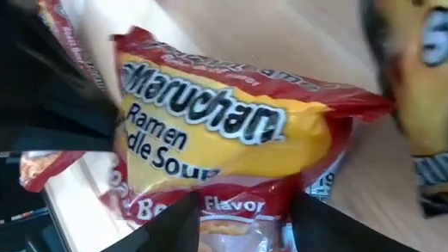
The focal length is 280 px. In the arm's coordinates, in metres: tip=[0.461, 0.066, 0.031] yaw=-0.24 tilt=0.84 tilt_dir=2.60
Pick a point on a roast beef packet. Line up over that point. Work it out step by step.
Roast beef packet: at (235, 147)
Where the gripper would land: (248, 204)
Error right in the image ~ 0.009 m, after correcting for the viewing angle (in raw pixels, the point is left of the landing spot)
Error up in the image ~ 0.024 m
Image right, in the arm's axes = (cos(yaw), sin(yaw)) = (cos(-0.24), sin(-0.24)) = (0.971, -0.238)
Image up, in the arm's axes = (-sin(yaw), cos(yaw)) = (0.238, 0.971)
Move = error right * image right + error up * image up = 0.009 * (0.971, -0.238) + 0.024 * (0.238, 0.971) = (0.014, 0.021) m
New position = tip + move = (0.461, 0.066) + (0.014, 0.021) = (0.475, 0.087) m
Length of the move = sqrt(0.014**2 + 0.021**2) = 0.025 m
Lined up to begin with (within 0.02 m)? 0.025 >= 0.02, so no
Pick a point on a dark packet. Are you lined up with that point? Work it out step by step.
Dark packet: at (440, 95)
Where the gripper would land: (248, 204)
Error right in the image ~ 0.057 m
Error up in the image ~ 0.039 m
Image right, in the arm's axes = (cos(yaw), sin(yaw)) = (cos(-0.24), sin(-0.24)) = (0.971, -0.238)
Image up, in the arm's axes = (-sin(yaw), cos(yaw)) = (0.238, 0.971)
Move = error right * image right + error up * image up = 0.057 * (0.971, -0.238) + 0.039 * (0.238, 0.971) = (0.065, 0.024) m
New position = tip + move = (0.461, 0.066) + (0.065, 0.024) = (0.526, 0.090) m
Length of the move = sqrt(0.065**2 + 0.024**2) = 0.069 m
Lined up (within 0.02 m)? 0.069 >= 0.02, so no
